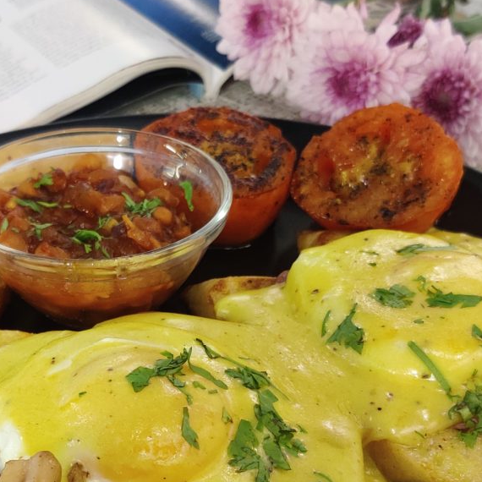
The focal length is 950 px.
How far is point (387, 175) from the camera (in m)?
0.31
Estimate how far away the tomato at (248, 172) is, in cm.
32.5
